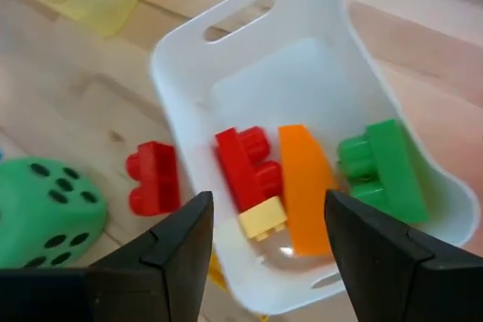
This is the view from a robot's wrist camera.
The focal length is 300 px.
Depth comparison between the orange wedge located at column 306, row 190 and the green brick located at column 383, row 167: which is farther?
Probably the orange wedge.

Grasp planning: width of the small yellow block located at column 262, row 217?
I'd estimate 2.1 cm.

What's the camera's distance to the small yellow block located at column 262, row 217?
21.5 cm, roughly.

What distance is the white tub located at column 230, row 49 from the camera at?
Its depth is about 24.6 cm.

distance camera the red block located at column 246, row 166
About 22.7 cm from the camera.

